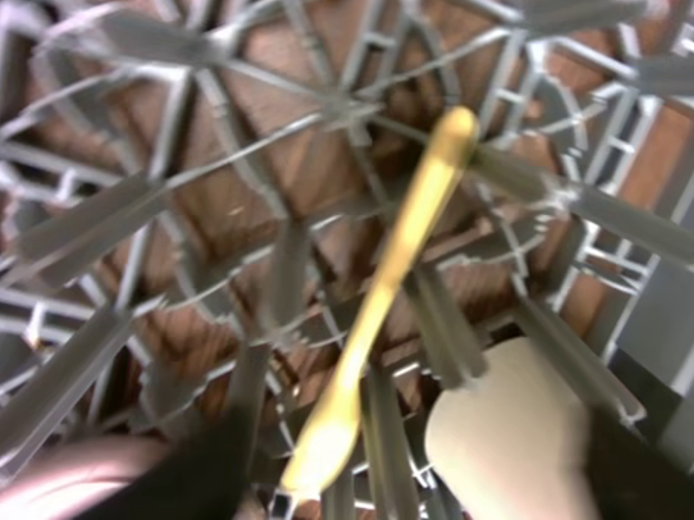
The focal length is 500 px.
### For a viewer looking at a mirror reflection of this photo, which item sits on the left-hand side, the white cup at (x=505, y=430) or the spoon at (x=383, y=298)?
the white cup

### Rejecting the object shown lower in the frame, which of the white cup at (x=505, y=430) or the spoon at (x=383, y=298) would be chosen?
the spoon

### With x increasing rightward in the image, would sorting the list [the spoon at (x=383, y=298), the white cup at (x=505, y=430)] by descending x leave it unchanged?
no

